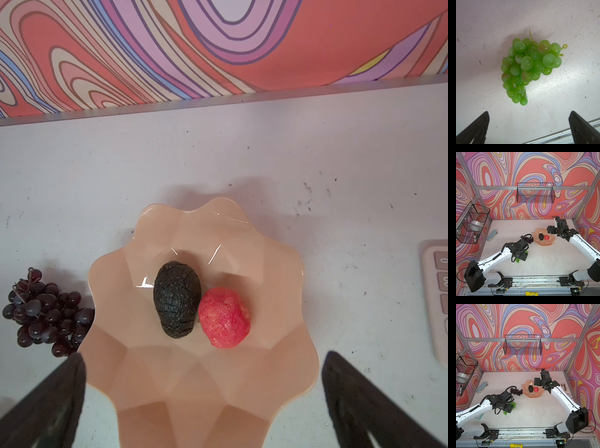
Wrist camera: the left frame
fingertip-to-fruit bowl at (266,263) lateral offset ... Right: 7.1 cm
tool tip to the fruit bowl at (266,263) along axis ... 18.3 cm
